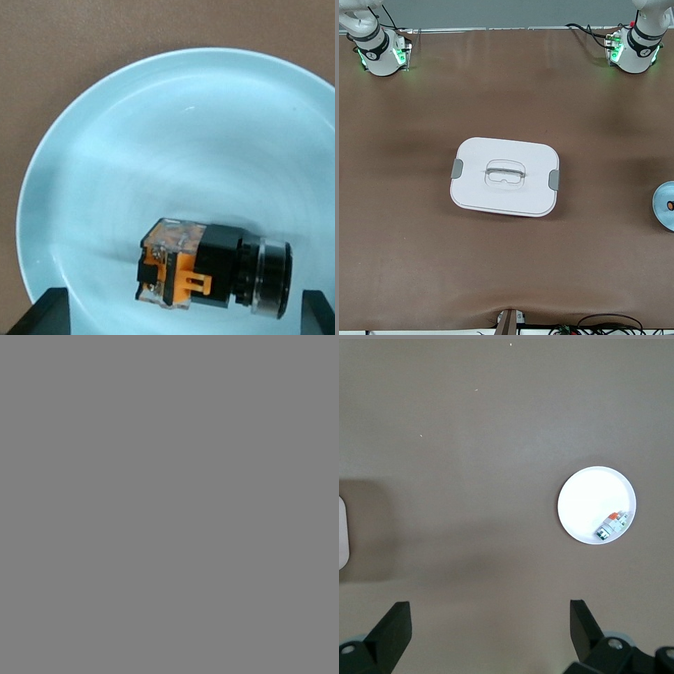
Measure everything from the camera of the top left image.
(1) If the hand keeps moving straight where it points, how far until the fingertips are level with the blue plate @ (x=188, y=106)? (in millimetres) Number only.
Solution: 28
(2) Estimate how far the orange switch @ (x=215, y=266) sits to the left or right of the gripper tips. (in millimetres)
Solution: 13 to the right
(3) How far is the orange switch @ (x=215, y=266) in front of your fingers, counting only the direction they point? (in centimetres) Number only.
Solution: 0.7
